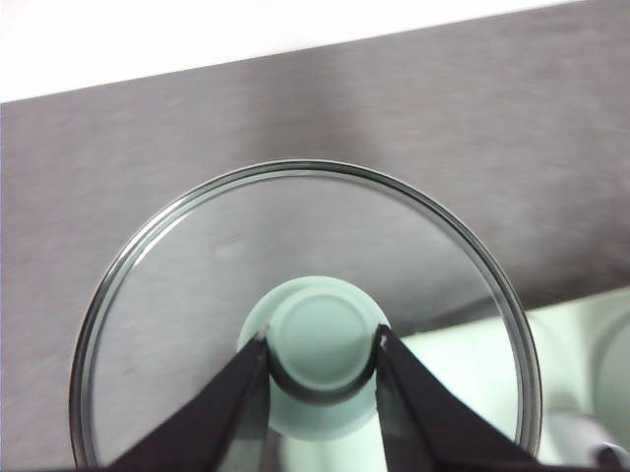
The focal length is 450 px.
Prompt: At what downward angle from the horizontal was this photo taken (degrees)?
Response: 70 deg

